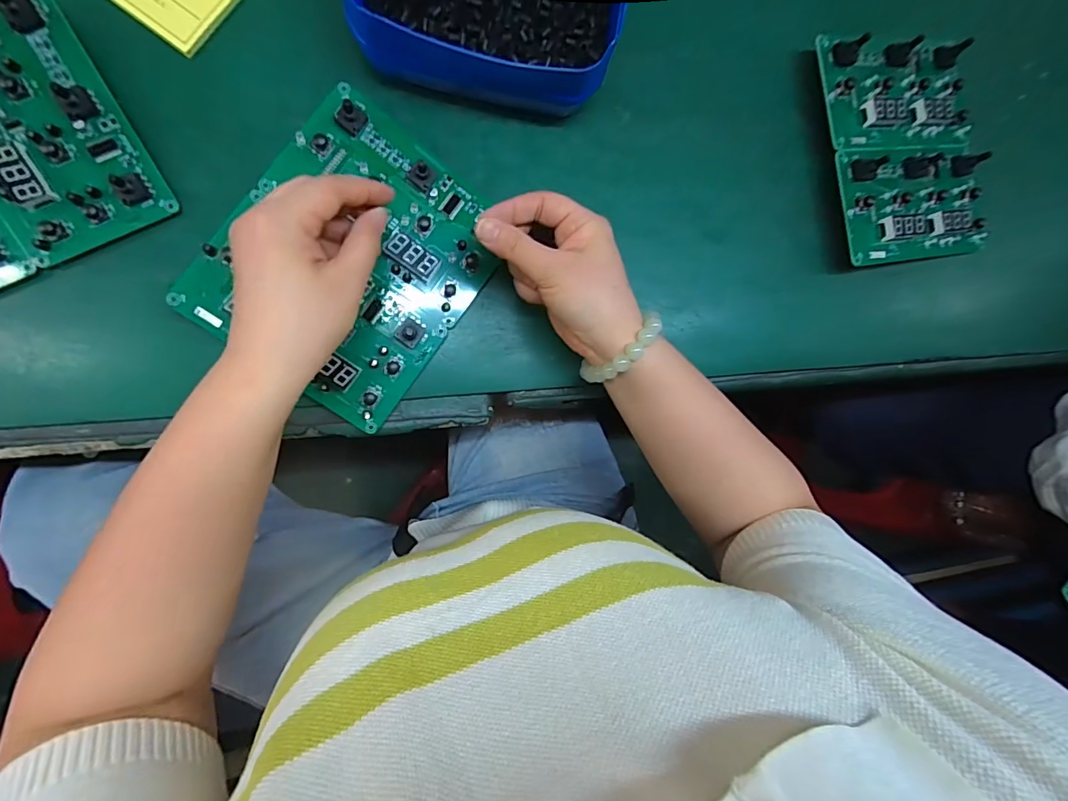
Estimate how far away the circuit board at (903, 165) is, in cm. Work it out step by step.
Edge pixels: (870, 34), (906, 262)
Physical span ~ 21.0 cm
Span in pixels = sqrt((906 - 870)**2 + (262 - 34)**2) = 231 px
Focal length ~ 490 px
Depth = focal length * physical span / span in pixels = 490 * 21.0 / 231 = 44.5 cm
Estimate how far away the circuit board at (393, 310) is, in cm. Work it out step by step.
Edge pixels: (389, 117), (220, 336)
Physical span ~ 20.6 cm
Span in pixels = sqrt((389 - 220)**2 + (336 - 117)**2) = 277 px
Depth = focal length * physical span / span in pixels = 490 * 20.6 / 277 = 36.4 cm
